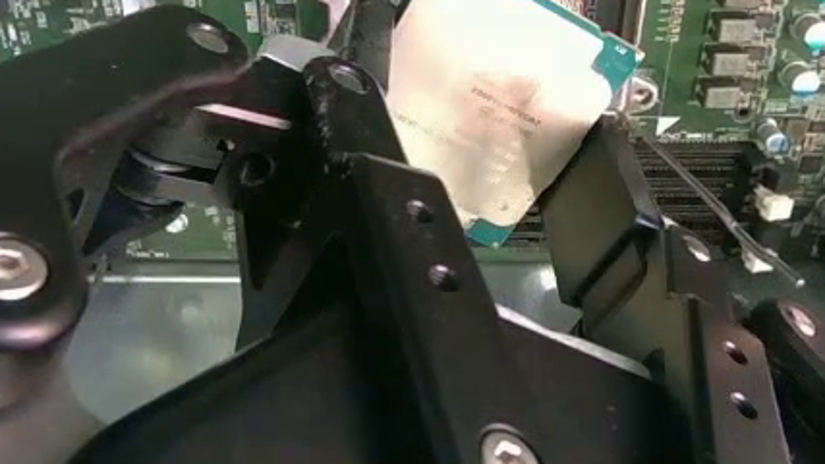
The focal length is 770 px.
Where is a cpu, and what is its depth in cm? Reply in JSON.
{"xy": [493, 116], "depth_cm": 14.6}
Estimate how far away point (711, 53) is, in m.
0.221
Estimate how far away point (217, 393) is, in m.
0.064
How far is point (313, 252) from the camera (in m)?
0.091
